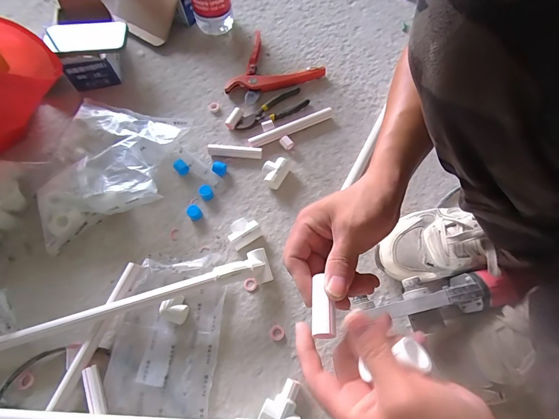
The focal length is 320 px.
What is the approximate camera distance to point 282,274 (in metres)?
0.528

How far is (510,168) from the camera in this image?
8.96 inches

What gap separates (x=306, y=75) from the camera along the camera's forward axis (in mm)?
675

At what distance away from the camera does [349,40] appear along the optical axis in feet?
2.407

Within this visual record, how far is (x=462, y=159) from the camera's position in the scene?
26.0cm

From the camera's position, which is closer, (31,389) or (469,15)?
(469,15)

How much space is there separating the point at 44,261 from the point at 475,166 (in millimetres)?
654

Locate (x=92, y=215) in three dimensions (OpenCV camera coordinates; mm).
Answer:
(-326, 11, 551)

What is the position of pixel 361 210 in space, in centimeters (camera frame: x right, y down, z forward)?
(7.3, 0.1, 28.3)

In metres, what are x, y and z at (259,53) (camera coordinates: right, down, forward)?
(-0.045, -0.353, 0.718)

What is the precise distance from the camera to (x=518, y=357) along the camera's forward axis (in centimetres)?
40.4

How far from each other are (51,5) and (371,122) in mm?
862

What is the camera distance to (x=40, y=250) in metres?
0.555

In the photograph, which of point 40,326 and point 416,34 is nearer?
point 416,34

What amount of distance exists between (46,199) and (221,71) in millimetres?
430

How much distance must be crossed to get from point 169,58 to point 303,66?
0.302 m

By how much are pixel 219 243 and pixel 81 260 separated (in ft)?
0.809

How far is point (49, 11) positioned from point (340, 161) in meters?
0.850

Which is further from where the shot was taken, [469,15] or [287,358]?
[287,358]

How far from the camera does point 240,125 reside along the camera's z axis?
0.639m

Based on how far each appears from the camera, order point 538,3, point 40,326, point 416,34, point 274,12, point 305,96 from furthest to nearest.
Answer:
1. point 274,12
2. point 305,96
3. point 40,326
4. point 416,34
5. point 538,3

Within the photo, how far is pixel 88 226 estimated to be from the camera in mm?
554

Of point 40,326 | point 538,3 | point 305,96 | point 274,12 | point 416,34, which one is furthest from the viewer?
point 274,12
